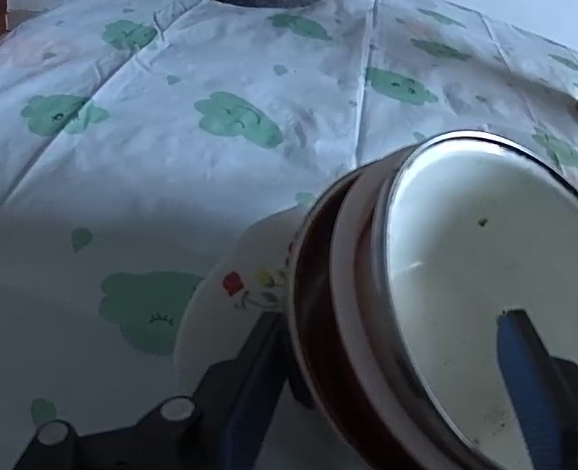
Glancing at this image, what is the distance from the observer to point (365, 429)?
83mm

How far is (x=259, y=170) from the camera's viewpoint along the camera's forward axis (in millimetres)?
253

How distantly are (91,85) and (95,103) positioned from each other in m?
0.026

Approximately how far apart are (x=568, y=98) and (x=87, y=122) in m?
0.492

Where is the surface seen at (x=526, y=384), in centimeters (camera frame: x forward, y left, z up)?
(8.4, -5.0, -3.4)

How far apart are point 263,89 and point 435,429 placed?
0.278m

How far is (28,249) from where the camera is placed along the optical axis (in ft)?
0.625

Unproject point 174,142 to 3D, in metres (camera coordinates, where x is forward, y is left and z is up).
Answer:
(0.258, 0.070, 0.053)

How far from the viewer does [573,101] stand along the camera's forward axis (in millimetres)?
430

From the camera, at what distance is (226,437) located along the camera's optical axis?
0.077 m

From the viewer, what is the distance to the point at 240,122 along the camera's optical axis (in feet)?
0.922

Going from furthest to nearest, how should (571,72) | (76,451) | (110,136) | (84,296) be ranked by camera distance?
(571,72) → (110,136) → (84,296) → (76,451)

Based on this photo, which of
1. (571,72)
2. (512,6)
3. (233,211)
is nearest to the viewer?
(233,211)

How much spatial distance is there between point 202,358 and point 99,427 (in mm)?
60

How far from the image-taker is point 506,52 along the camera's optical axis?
0.483 m

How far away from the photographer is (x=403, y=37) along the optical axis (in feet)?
1.412

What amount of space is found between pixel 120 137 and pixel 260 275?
5.88 inches

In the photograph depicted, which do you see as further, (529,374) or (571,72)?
(571,72)

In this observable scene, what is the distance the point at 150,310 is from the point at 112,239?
0.044 metres

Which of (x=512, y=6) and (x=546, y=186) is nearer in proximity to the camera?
(x=546, y=186)

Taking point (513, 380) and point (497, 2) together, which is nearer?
point (513, 380)

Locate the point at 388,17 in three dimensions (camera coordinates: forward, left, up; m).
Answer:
(0.469, -0.106, 0.253)

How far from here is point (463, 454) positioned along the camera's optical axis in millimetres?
74
